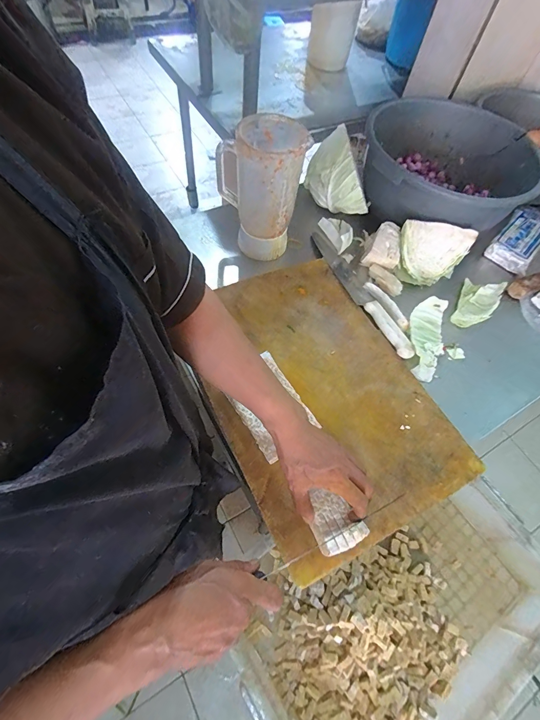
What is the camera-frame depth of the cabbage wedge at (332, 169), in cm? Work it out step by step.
Edges: (338, 125), (361, 215)
Actual size parallel to the image plane ≈ 20.7 cm
Size in pixels = sqrt((361 - 338)^2 + (215 - 125)^2) = 93 px
Focal length ≈ 340 px
Distance = focal length * actual size / size in pixels = 340 * 20.7 / 93 = 75.7 cm
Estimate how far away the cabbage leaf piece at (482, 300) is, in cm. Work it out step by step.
Edges: (450, 322), (507, 282)
Actual size parallel to the image plane ≈ 13.9 cm
Size in pixels = sqrt((507 - 450)^2 + (322 - 282)^2) = 70 px
Distance = focal length * actual size / size in pixels = 340 * 13.9 / 70 = 67.5 cm
